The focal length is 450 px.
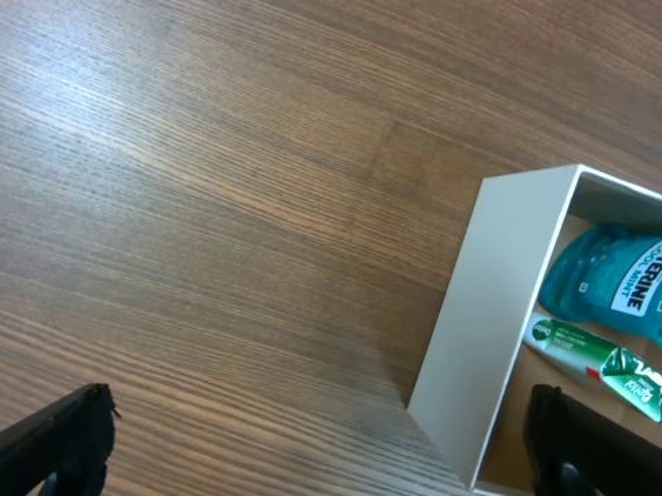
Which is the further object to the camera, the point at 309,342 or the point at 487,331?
the point at 309,342

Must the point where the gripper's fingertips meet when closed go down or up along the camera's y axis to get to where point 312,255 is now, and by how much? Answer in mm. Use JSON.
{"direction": "up", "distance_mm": 29}

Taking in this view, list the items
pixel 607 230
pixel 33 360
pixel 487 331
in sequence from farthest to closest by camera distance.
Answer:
pixel 607 230 → pixel 33 360 → pixel 487 331

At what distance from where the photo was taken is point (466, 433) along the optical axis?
0.253 metres

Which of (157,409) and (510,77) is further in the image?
(510,77)

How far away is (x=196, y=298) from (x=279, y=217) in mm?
80

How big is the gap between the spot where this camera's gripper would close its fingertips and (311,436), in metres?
0.255

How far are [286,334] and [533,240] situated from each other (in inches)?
6.82

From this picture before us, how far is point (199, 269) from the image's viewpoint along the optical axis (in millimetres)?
307

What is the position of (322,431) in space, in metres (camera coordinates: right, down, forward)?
(-0.007, 0.135, 0.328)

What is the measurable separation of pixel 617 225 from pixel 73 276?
0.377 meters

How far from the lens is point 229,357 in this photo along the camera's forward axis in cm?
31.4

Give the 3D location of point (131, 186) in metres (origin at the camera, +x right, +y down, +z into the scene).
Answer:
(-0.134, -0.041, 0.297)

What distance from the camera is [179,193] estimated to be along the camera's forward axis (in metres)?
0.303

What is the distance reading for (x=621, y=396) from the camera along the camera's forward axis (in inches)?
10.50

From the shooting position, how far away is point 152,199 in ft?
0.984

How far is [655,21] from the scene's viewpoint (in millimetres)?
354

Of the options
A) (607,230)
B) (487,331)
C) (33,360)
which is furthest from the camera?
(607,230)

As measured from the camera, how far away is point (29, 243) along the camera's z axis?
288 millimetres

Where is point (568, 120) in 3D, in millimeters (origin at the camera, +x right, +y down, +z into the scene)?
(183, -98, 347)

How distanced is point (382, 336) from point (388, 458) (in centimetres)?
9.4

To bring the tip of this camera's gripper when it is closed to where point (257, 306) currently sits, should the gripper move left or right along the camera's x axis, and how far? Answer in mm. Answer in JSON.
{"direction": "left", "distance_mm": 49}

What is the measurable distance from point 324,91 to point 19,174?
21.0 centimetres

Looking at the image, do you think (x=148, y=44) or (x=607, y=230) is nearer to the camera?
(x=148, y=44)

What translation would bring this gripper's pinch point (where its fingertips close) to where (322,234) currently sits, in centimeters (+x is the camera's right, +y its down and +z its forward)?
(-0.4, -4.3, 22.5)

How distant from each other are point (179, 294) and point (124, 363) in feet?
0.198

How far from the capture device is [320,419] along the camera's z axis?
32.8 centimetres
